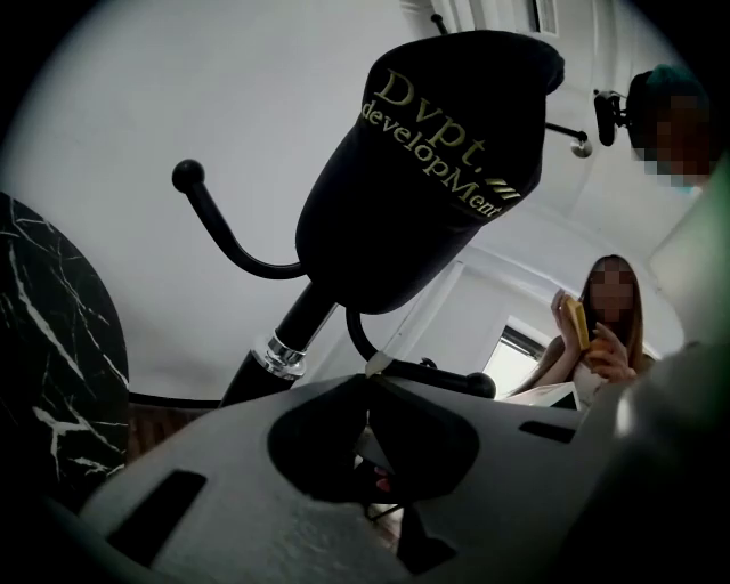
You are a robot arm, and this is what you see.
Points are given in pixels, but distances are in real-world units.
The distance of the spot at (476, 366) from the spot at (467, 339) is about 0.25 metres.
In the real scene, the spot at (443, 347) and the spot at (410, 148) are separated by 1.53 metres, point to point.
The spot at (291, 351) and the spot at (321, 347) sit about 1.32 metres from each other.
Of the two, the spot at (291, 351) and the spot at (321, 347), the one nearest the camera is the spot at (291, 351).
The spot at (476, 366) lies at roughly 1.24 metres from the camera.
Of the spot at (467, 339) and the spot at (410, 148), the one nearer the lens is the spot at (410, 148).
In this image, the depth of the spot at (423, 316) is roughly 1.43 metres.
The photo places the spot at (443, 347) at a depth of 1.35 metres.
